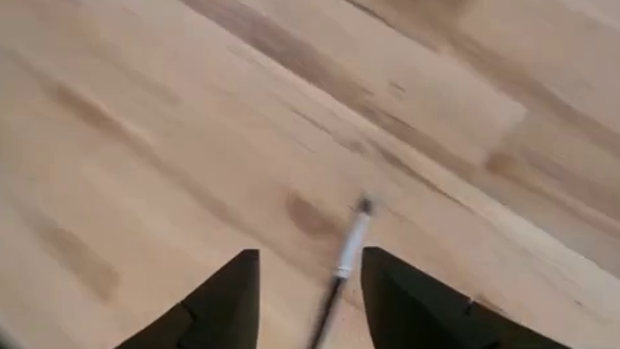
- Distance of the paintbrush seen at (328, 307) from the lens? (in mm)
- about 253 mm
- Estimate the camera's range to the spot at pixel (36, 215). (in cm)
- about 31 cm
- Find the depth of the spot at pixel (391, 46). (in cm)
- about 22 cm
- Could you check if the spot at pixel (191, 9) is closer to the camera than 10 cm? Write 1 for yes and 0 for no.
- 0
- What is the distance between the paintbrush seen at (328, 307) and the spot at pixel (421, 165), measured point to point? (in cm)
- about 10 cm
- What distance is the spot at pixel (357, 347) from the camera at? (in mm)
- about 251 mm
